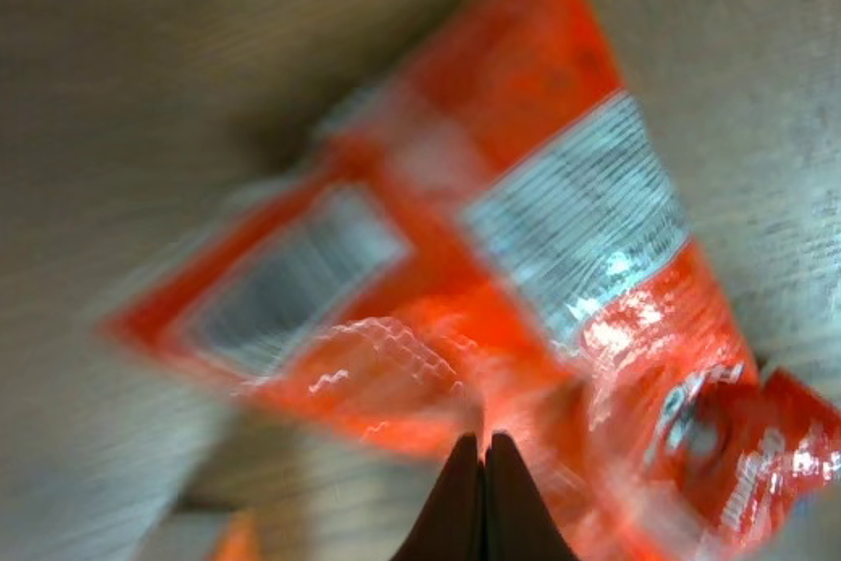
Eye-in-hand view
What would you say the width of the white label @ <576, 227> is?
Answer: About 0.036 meters.
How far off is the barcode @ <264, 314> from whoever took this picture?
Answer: About 0.093 meters.
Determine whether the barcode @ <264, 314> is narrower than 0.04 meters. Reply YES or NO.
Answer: YES.
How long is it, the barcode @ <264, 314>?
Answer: About 0.039 meters.
